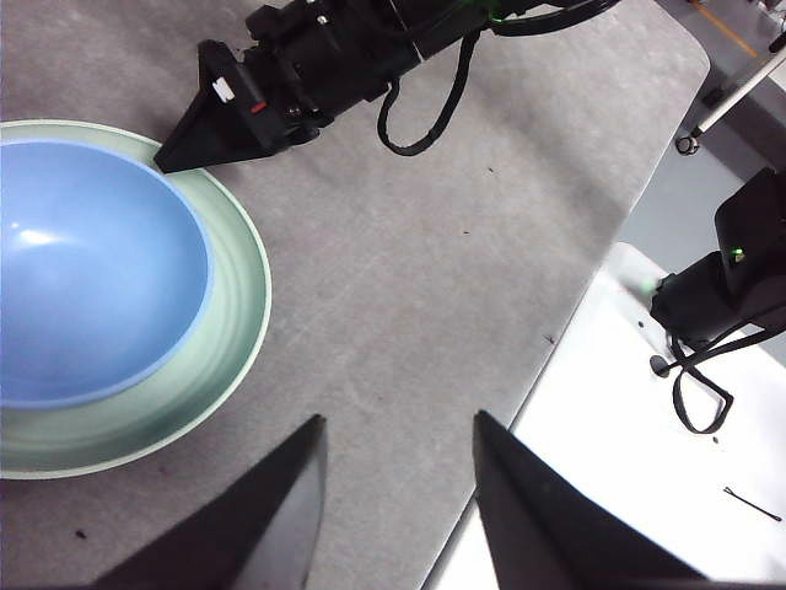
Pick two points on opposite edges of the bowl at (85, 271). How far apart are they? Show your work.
Physical span ≈ 12.8 cm
Opposite edges: (106, 150), (106, 397)
Span in the image = 397 - 150 = 247 px
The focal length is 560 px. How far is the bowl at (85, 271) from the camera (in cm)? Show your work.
Depth = focal length × physical span / span in the image = 560 × 12.8 / 247 = 29.0 cm
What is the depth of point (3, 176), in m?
0.280
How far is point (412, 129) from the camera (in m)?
0.474
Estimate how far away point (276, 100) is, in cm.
30.0
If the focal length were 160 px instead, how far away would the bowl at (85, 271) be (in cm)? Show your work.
Depth = focal length × physical span / span in the image = 160 × 12.8 / 247 = 8.3 cm
